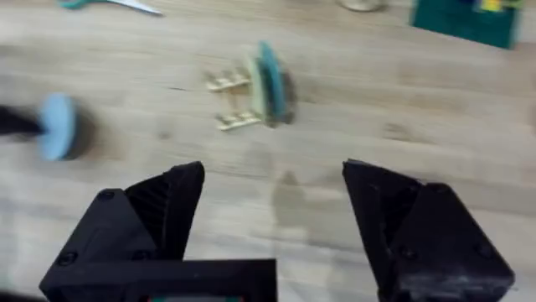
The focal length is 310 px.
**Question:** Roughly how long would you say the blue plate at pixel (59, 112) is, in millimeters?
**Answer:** ~116 mm

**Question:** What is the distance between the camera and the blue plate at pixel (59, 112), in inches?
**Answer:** ~20.8 in

